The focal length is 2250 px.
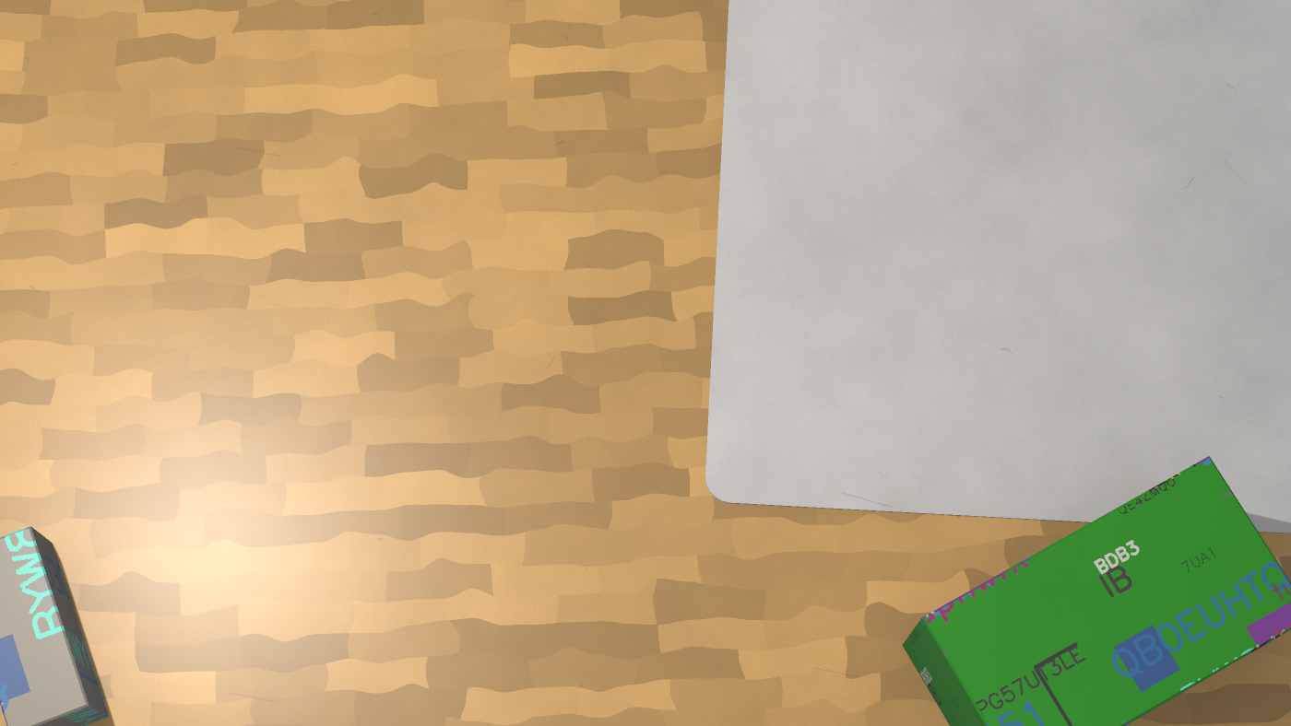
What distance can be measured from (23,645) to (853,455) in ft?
1.09

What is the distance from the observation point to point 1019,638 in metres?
0.82

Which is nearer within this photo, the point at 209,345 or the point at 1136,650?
the point at 1136,650

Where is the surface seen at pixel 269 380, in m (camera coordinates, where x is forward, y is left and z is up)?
(0.917, 0.153, -0.007)

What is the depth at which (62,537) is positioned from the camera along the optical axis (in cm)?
89.9

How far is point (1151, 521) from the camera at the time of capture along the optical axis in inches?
32.74

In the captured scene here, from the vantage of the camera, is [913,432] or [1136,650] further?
[913,432]

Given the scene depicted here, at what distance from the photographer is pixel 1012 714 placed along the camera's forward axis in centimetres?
81.2

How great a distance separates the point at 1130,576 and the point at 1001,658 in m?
0.06

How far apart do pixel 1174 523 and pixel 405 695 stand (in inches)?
11.90

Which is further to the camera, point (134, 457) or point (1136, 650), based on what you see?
point (134, 457)

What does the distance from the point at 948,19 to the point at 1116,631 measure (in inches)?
11.21

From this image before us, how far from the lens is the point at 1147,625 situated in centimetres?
82.1

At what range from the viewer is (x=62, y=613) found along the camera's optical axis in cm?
86.3

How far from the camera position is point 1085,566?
2.713 ft

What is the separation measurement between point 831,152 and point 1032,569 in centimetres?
21.2

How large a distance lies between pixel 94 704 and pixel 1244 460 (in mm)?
463

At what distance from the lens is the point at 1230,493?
835 millimetres

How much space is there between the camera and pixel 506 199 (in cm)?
93.8

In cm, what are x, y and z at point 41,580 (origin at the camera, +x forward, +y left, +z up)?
(85.9, 23.1, -8.3)

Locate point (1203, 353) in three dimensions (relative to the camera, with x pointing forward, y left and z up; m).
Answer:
(0.919, -0.228, 0.004)
